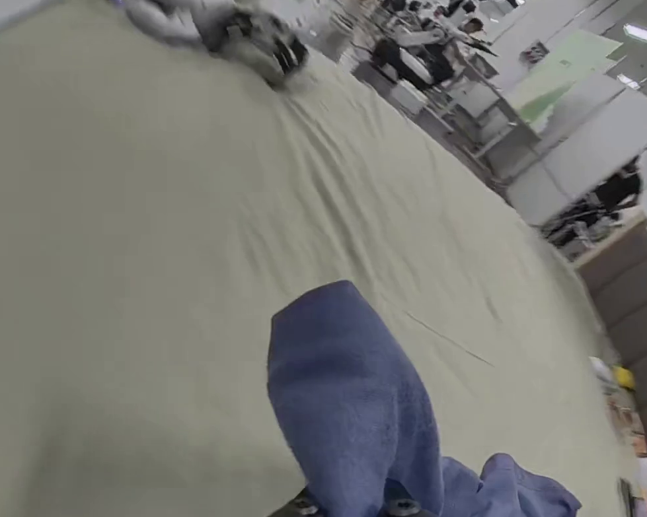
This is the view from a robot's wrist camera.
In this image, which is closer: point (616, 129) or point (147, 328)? point (147, 328)
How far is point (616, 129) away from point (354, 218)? 3266 millimeters
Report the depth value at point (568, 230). 3370 millimeters
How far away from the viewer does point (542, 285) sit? 812 millimeters
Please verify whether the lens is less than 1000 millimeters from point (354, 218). yes
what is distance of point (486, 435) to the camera 353 millimeters
